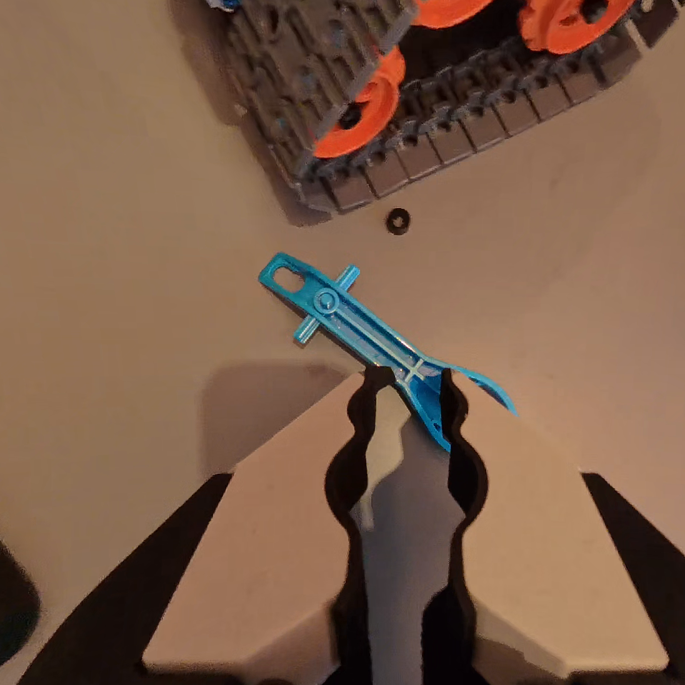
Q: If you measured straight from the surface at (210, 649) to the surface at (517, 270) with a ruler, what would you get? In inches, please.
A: 5.6in or so.
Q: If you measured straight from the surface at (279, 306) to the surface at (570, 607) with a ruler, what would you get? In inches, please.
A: 5.0in or so.
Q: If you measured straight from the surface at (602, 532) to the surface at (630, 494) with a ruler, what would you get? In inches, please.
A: 3.7in or so.
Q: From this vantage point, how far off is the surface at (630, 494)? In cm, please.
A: About 14.8cm.
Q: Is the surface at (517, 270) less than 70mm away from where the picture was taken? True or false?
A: false
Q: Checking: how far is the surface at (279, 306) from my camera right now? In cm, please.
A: The depth is 16.9cm.
